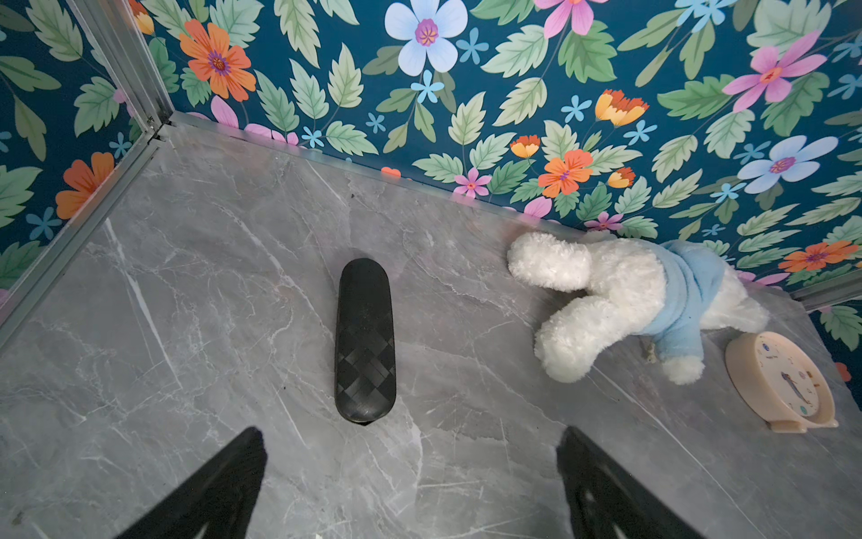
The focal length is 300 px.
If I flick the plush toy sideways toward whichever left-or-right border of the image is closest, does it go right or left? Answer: Right
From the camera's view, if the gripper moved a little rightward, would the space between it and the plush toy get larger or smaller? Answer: Smaller
